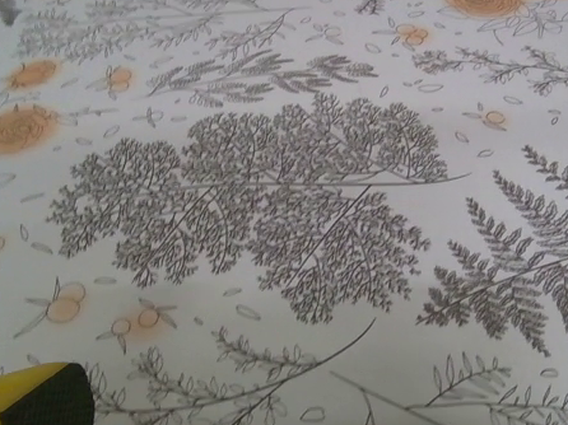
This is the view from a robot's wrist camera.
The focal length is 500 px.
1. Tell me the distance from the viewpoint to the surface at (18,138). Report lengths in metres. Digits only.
0.228
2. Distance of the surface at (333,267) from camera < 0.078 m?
Nope.
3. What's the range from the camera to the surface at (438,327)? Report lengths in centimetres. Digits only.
15.6
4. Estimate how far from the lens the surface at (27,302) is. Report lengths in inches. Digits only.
7.0
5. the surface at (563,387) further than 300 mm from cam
Nope.
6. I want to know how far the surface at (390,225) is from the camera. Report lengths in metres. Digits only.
0.181
